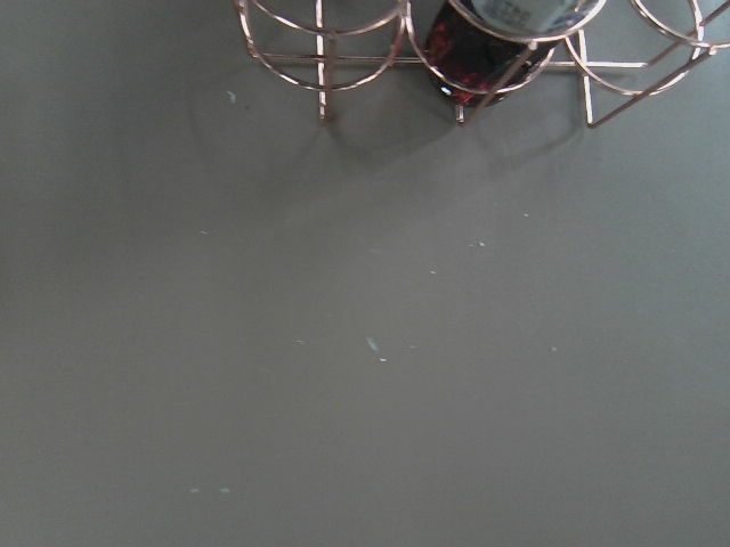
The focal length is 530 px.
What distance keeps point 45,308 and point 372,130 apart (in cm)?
22.6

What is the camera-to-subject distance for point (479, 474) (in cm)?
33.5

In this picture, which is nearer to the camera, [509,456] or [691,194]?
[509,456]

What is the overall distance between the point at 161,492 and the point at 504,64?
310mm

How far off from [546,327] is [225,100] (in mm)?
251

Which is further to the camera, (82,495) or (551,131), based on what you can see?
(551,131)

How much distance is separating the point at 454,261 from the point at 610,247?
10.8cm

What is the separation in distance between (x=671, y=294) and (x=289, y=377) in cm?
26.0

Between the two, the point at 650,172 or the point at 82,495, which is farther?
the point at 650,172

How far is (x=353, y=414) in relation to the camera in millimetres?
330

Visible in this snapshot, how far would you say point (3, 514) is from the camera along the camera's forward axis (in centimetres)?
30.5

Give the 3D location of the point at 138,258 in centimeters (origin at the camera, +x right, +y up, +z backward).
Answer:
(-13.7, 1.1, -32.1)

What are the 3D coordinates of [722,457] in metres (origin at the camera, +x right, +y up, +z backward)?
(0.239, -0.121, -0.353)

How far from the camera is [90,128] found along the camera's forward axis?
0.32 metres

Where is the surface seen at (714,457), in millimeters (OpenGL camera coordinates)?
(233, -121, -353)

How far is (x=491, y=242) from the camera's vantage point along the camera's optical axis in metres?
0.35

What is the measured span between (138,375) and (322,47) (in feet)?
0.77

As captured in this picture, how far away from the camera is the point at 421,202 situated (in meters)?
0.34

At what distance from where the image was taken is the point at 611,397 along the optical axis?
0.35 meters

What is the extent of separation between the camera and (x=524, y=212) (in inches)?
13.77

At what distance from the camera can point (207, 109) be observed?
1.085ft
